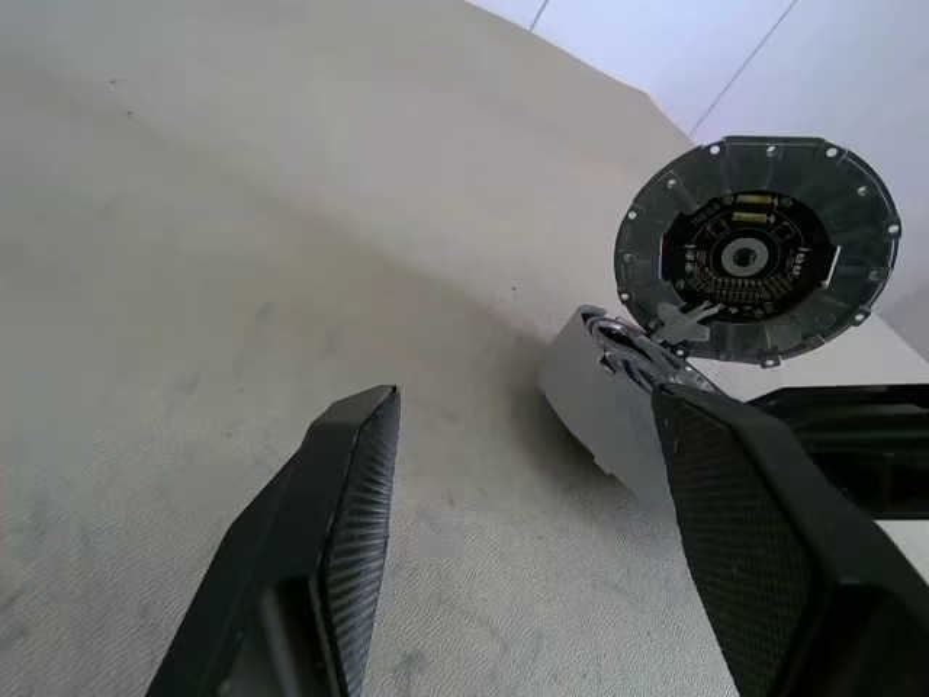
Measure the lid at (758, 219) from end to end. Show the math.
Physical size: about 6.9 cm
Edges: (753, 361), (761, 136)
Size in pixels = sqrt((761 - 753)^2 + (361 - 136)^2) = 225 px
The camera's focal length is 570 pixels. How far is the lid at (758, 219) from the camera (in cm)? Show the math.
Distance = focal length * physical size / size in pixels = 570 * 6.9 / 225 = 17.5 cm
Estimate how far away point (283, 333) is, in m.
0.170
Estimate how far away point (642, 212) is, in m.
0.181
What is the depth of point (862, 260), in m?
0.161
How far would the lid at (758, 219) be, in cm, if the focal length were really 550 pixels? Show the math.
Distance = focal length * physical size / size in pixels = 550 * 6.9 / 225 = 16.9 cm
